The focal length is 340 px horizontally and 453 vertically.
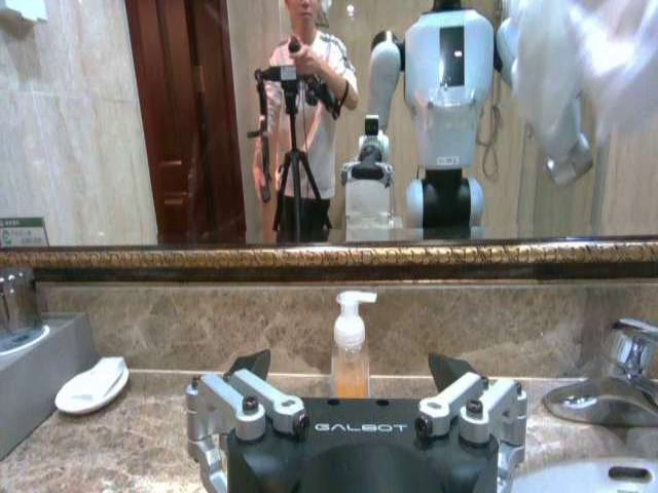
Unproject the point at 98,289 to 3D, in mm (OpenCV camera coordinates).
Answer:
(-404, 51, 571)

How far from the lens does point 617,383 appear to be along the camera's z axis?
430 millimetres

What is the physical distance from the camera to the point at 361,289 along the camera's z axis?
0.533 m

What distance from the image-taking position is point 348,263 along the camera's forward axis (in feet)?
1.704

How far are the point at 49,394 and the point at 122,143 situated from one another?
0.697 metres

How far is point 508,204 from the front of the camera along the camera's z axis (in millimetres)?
1953

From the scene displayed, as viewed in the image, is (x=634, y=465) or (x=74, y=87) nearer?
(x=634, y=465)

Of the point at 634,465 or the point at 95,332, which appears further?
the point at 95,332

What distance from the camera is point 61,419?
50.4cm

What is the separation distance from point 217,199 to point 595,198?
90.05 inches

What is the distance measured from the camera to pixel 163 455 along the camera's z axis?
1.428 ft

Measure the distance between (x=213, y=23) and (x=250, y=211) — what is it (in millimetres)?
754

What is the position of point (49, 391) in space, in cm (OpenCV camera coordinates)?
(-44.0, 16.6, 51.6)

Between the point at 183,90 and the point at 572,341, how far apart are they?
1.864m

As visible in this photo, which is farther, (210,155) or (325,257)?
(210,155)

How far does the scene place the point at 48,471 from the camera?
0.423 metres

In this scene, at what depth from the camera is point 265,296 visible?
0.550m

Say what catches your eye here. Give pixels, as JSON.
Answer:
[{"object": "mirror", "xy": [185, 134]}, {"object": "towel", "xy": [576, 63]}]
